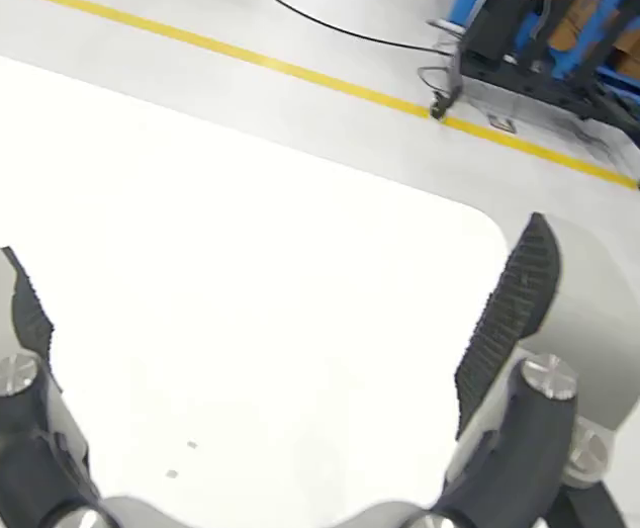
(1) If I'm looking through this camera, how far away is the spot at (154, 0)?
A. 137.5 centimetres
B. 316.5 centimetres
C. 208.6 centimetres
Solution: C
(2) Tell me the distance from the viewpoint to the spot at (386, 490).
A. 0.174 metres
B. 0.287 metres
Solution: B
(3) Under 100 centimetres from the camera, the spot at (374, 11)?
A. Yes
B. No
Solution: B
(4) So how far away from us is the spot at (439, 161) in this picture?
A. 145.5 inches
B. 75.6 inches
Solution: B
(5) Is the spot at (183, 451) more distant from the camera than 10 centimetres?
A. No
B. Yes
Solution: B
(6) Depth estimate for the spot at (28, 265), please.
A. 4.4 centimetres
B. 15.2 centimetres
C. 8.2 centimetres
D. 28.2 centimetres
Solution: D
